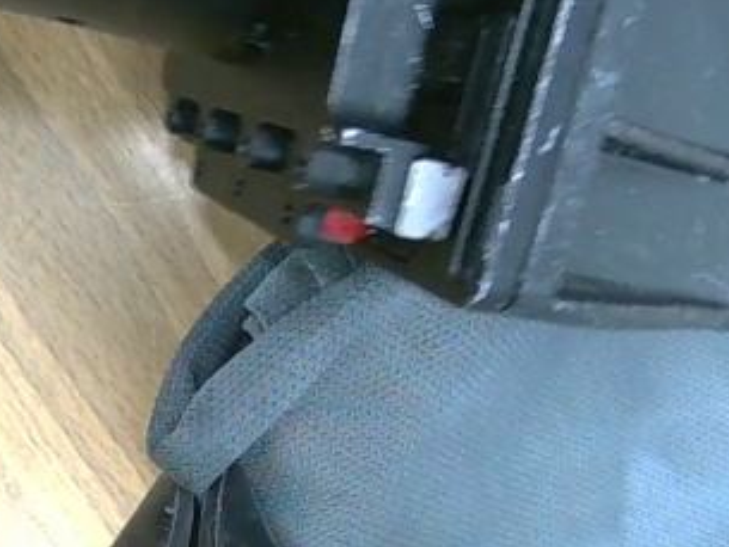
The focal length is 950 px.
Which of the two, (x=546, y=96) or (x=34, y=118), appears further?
(x=34, y=118)

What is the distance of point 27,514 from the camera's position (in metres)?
0.197

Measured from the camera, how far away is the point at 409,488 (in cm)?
18.3

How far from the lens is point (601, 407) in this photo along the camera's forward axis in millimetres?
195

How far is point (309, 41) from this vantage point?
0.115 m

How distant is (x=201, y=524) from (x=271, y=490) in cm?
6.1

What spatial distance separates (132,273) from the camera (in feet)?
0.651

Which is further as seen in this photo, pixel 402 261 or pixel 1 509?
pixel 1 509

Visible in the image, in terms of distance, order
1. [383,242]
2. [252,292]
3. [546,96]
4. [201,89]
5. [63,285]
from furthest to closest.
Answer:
[63,285], [252,292], [201,89], [383,242], [546,96]

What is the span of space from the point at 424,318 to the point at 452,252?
61mm

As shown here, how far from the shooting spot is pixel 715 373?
0.664ft

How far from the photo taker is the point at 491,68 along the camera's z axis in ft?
0.372

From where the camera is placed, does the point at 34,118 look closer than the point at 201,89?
No

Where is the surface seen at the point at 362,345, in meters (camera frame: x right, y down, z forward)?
(-0.001, 0.013, 0.170)

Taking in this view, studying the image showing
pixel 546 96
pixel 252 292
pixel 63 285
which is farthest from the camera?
pixel 63 285

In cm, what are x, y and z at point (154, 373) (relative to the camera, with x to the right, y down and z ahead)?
(-4.5, 2.2, 20.0)

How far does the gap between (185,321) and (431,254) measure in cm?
9.6

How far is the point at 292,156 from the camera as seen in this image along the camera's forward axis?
116 mm

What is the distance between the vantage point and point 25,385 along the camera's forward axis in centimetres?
19.5

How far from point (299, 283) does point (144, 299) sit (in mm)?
44

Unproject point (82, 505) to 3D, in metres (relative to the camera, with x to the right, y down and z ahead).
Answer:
(-0.062, 0.051, 0.199)

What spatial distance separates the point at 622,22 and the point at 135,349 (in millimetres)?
127

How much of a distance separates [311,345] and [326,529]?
0.136ft
